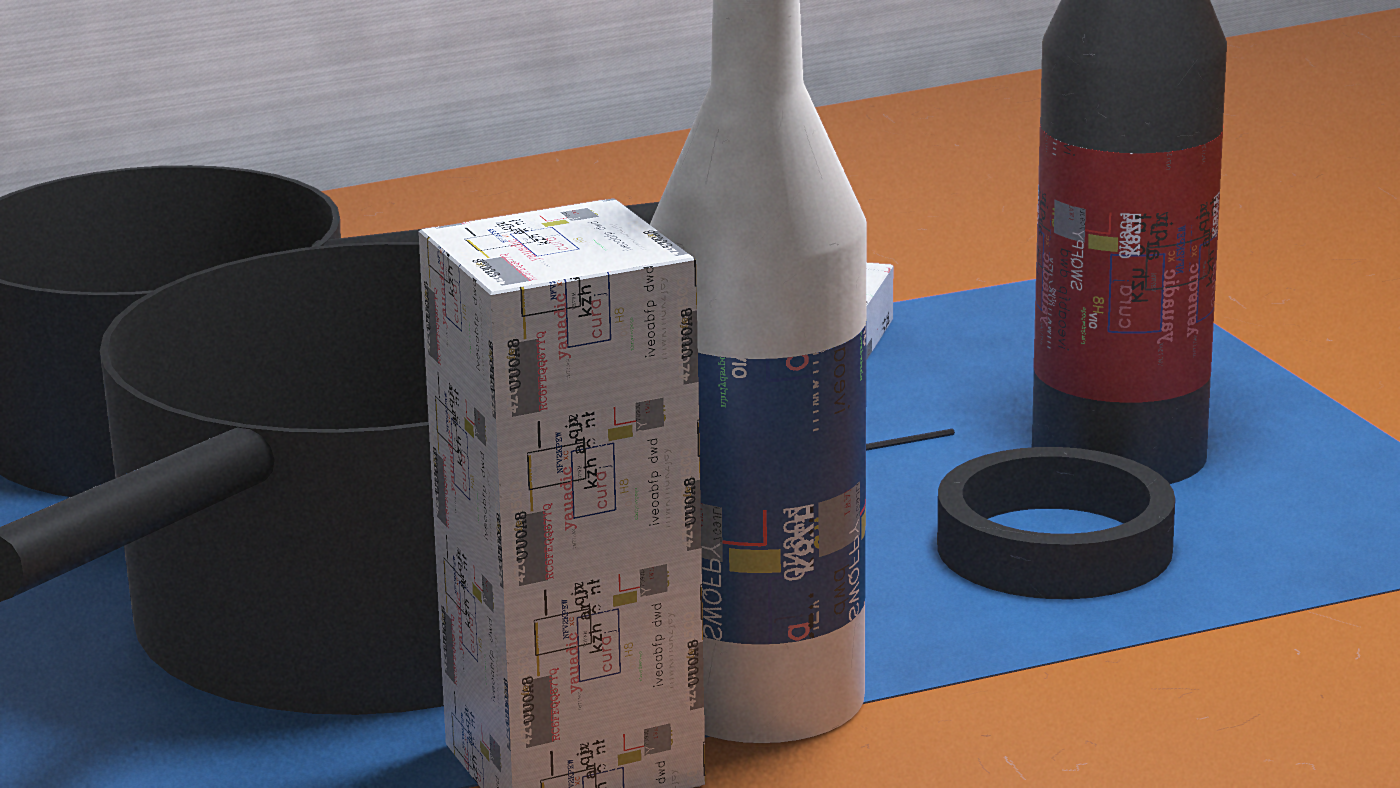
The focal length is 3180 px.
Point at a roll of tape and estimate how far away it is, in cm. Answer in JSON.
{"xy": [1055, 553], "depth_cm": 124.7}
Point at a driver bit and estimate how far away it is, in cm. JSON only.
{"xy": [910, 439], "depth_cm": 139.9}
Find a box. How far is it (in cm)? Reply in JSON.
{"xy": [566, 498], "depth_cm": 105.7}
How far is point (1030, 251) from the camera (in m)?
1.627
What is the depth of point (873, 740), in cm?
115.3
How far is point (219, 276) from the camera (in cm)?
128.8
